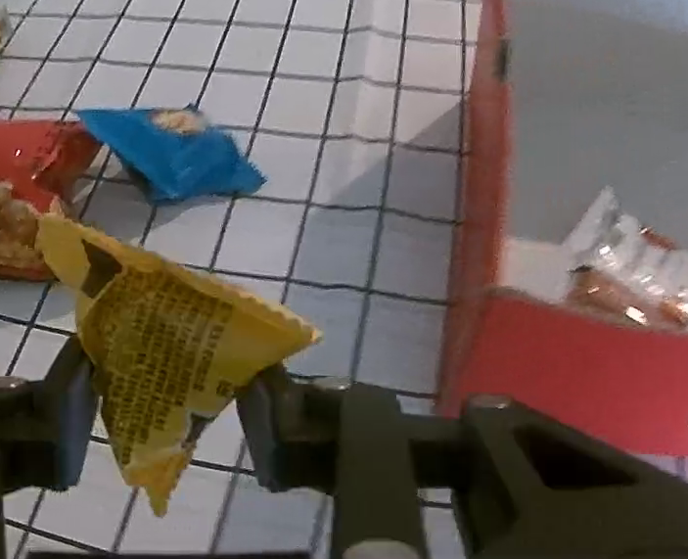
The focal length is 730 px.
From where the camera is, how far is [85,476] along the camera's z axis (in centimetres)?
29.1

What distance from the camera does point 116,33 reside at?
1.477ft

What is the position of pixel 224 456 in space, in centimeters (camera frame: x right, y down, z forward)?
(-4.8, 7.5, 30.0)

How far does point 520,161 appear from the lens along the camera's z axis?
0.387m

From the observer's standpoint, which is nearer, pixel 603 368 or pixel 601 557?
pixel 601 557

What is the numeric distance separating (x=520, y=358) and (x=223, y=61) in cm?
28.4

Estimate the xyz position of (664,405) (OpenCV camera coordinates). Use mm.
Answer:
(123, 50, 255)

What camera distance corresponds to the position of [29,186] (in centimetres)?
31.2

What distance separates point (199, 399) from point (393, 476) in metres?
0.053

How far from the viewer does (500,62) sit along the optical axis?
0.286 metres

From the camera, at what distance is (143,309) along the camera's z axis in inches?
4.77

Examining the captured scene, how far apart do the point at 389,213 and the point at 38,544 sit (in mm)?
228

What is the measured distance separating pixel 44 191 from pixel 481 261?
8.02 inches

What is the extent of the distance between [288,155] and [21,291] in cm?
15.9

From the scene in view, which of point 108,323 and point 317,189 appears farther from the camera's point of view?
point 317,189

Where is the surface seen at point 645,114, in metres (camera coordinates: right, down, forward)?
(0.184, -0.090, 0.402)

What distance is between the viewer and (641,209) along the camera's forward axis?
36.9cm

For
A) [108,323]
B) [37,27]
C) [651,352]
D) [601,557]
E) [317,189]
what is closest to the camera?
[601,557]

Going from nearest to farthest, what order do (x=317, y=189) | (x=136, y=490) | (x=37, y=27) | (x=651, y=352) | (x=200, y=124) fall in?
(x=651, y=352) < (x=136, y=490) < (x=200, y=124) < (x=317, y=189) < (x=37, y=27)

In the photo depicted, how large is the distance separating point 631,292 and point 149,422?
0.801ft

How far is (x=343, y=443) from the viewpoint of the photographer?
0.286 feet

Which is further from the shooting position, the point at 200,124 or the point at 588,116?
the point at 588,116

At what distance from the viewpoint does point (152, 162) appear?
32.5 cm
